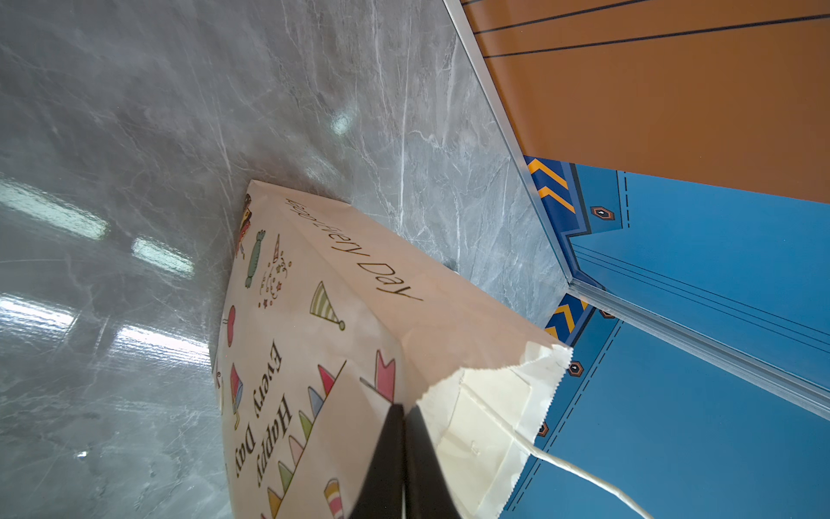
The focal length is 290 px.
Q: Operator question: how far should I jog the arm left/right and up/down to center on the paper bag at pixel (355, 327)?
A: left 2.0 centimeters; up 1.3 centimeters
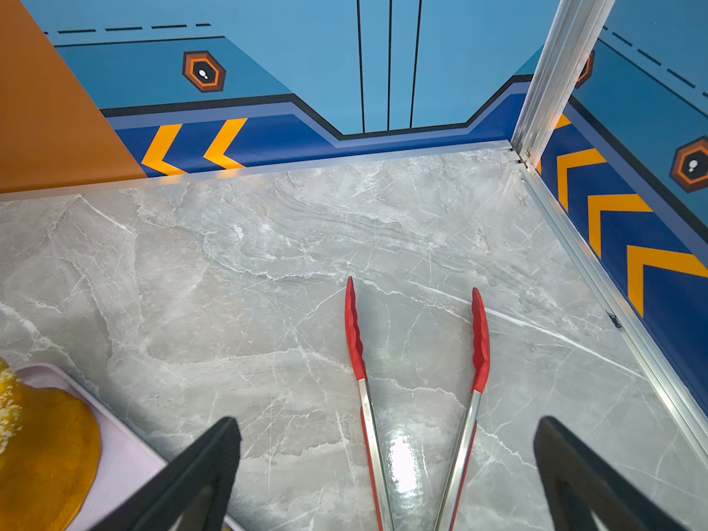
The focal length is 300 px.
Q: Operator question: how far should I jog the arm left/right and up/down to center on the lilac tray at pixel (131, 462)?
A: left 19.6 centimeters; down 14.3 centimeters
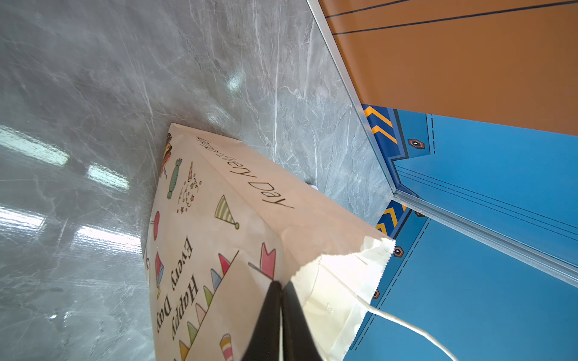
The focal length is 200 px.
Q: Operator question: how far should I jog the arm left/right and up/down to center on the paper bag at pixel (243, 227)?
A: left 2.2 centimeters; up 1.4 centimeters
